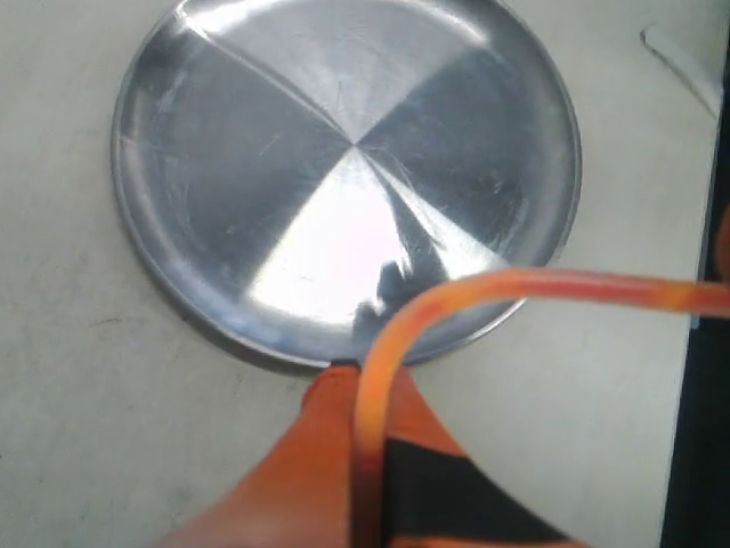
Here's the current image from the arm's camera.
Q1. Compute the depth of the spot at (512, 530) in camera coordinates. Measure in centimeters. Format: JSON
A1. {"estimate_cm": 6.2}

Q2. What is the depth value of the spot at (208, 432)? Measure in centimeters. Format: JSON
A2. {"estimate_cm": 27.2}

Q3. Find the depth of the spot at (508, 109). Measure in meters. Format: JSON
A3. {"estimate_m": 0.336}

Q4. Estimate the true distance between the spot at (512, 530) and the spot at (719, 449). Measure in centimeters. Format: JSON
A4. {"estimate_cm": 29.8}

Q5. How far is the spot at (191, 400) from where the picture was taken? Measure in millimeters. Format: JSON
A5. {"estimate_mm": 275}

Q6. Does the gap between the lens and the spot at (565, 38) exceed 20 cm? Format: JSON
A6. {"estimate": true}

